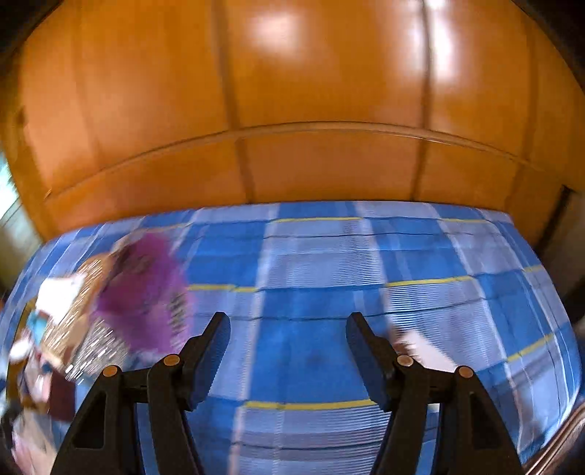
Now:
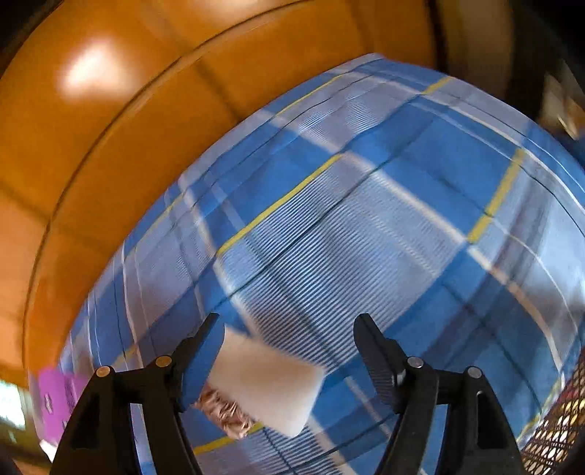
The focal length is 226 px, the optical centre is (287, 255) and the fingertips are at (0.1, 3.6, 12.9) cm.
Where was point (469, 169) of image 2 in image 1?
[521, 327]
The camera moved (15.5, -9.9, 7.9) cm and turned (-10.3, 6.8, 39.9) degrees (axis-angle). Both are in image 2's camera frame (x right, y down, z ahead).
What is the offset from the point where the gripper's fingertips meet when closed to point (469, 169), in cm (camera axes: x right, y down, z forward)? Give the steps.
In image 1: (521, 327)
Lens distortion: too large to triangulate
Estimated depth ≈ 15.3 cm
Right of the camera ≈ 17.6 cm
Down from the camera ≈ -8.3 cm
From the fingertips = (right, down, depth) - fingertips = (17.6, -8.3, 15.3) - (0.1, 3.6, 12.9) = (17.5, -11.9, 2.4) cm
Between the fingers? no
